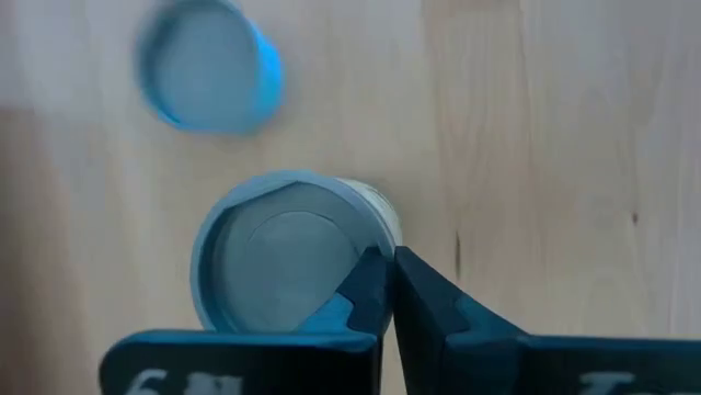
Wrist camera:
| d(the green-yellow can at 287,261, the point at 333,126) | 10.1 centimeters |
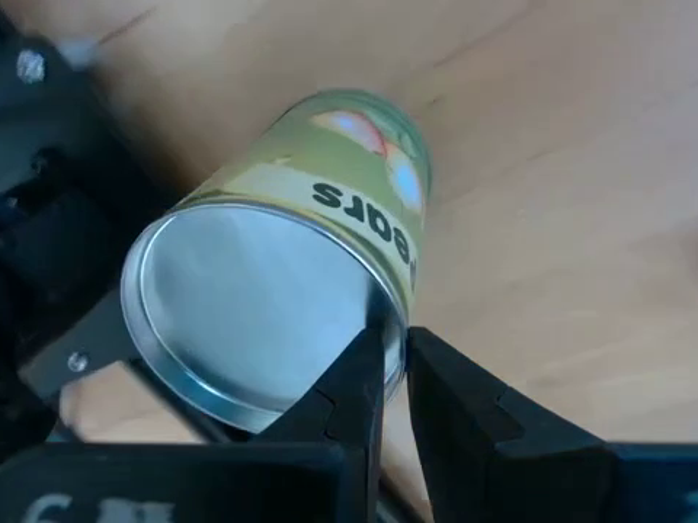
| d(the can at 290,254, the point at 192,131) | 12.1 centimeters |
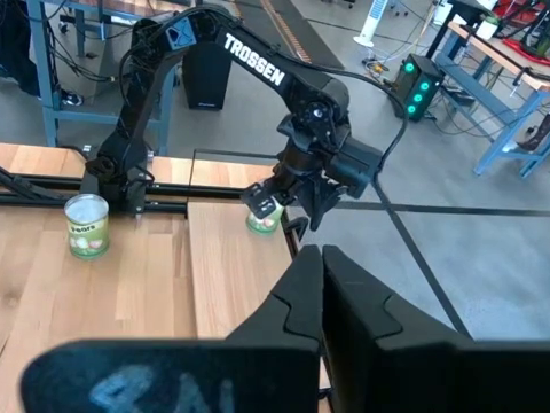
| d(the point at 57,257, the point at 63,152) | 31.3 centimeters |
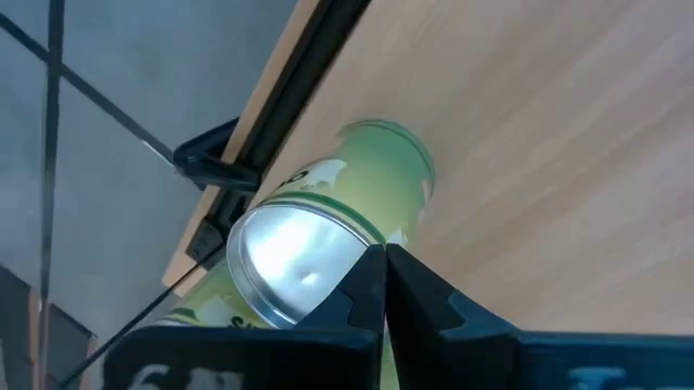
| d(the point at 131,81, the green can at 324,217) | 166.9 centimeters |
